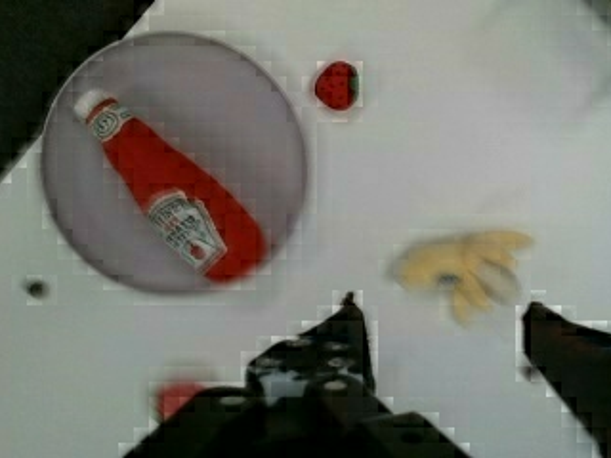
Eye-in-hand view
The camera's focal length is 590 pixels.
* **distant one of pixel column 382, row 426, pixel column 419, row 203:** pixel column 419, row 203
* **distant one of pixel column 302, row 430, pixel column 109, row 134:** pixel column 109, row 134
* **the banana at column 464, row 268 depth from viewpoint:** 0.570 meters
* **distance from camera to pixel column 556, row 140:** 0.571 meters
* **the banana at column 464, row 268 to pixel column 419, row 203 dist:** 0.078 meters
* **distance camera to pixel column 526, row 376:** 0.568 meters
